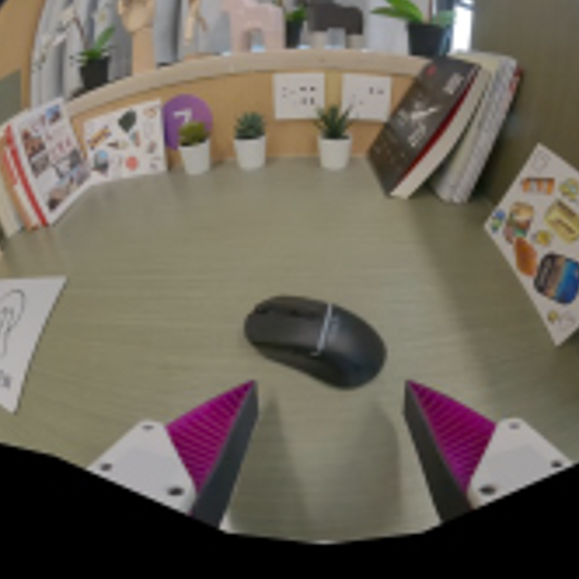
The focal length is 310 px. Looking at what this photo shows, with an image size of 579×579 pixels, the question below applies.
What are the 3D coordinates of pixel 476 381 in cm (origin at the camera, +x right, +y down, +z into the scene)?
(14.6, 7.7, 20.3)

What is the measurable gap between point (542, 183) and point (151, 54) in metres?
0.716

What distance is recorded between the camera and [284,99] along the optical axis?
0.449m

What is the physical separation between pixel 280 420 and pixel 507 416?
0.570ft

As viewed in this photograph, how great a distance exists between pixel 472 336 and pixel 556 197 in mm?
194

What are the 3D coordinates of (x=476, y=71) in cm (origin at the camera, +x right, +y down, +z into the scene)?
(22.6, -27.1, 25.1)

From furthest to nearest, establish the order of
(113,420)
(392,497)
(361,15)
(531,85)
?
(361,15) → (531,85) → (113,420) → (392,497)

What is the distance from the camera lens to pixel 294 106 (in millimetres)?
457

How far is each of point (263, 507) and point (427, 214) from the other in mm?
382

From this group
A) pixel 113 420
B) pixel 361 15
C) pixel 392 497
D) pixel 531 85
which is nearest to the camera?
pixel 392 497

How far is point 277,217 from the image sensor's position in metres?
0.380

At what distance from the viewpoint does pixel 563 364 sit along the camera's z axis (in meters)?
0.192

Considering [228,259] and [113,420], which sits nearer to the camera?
[113,420]

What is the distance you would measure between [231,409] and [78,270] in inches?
13.29

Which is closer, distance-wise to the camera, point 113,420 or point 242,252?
point 113,420

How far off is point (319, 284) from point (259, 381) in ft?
0.376

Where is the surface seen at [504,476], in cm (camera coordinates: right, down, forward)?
(6.1, 5.9, 6.0)

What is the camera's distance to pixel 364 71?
0.407 meters

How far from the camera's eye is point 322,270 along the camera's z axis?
0.308 metres

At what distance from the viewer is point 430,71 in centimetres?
35.7

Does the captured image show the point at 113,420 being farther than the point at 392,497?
Yes

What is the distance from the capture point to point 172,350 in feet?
0.816

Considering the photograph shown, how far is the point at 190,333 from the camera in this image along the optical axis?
0.261 m
